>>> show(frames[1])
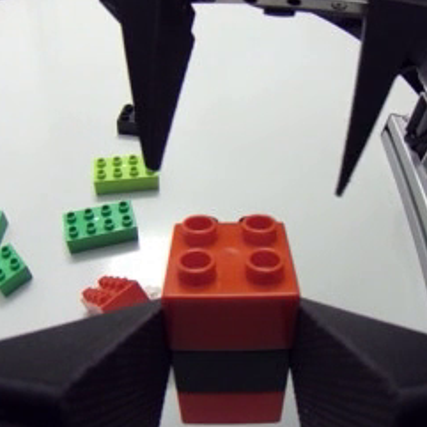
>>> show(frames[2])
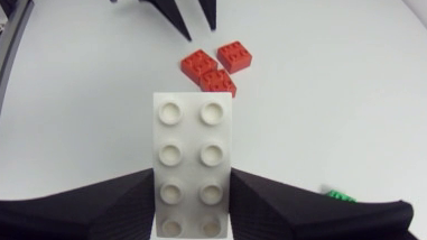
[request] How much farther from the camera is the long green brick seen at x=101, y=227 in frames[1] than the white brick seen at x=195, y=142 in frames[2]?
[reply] 22.8 cm
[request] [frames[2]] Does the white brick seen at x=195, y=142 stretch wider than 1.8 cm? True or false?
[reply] true
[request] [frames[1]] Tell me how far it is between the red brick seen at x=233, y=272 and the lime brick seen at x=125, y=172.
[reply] ~30.1 cm
